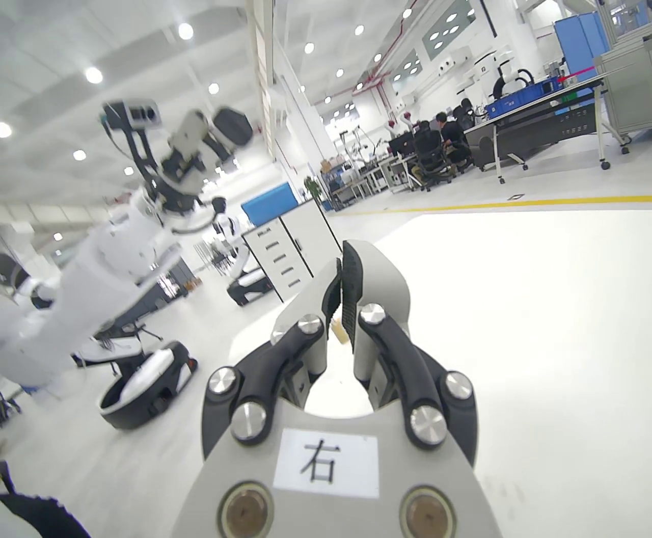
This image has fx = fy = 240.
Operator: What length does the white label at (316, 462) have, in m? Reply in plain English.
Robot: A ruler laid along the white label at (316, 462) would read about 0.026 meters.
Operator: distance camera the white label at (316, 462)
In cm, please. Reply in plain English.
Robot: The range from the camera to the white label at (316, 462) is 6.0 centimeters.
